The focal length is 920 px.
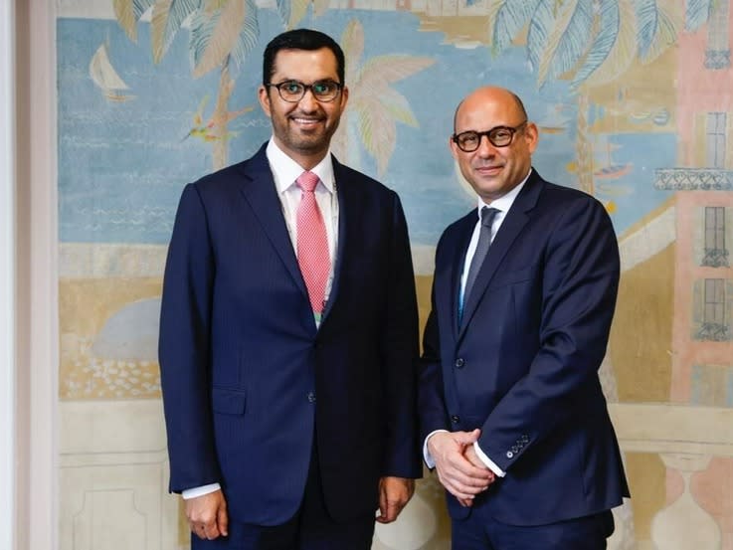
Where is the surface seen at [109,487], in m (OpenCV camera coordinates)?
(-0.80, 0.66, 2.85)

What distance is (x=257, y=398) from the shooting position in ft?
6.93

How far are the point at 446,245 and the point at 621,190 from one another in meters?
0.78

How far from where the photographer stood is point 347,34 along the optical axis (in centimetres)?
287

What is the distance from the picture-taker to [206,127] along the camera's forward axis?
2.85 m

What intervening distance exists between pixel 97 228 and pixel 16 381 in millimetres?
518

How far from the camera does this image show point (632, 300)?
2878 mm

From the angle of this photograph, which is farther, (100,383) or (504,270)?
(100,383)

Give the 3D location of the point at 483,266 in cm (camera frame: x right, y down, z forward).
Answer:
(28, -2, 217)

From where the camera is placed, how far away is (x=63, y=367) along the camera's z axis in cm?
283

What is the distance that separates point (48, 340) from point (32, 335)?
0.05 metres

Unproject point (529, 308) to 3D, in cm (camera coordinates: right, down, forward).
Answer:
(38, 8, 211)

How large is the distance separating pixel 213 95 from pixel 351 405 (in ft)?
3.87

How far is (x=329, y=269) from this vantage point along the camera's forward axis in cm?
218

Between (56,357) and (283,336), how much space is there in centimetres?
106

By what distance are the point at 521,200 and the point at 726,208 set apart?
972mm

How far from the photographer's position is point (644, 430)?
288cm

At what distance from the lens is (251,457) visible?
6.92 feet

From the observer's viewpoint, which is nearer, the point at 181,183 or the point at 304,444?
the point at 304,444

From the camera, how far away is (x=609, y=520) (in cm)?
213

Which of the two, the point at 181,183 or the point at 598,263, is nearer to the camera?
the point at 598,263
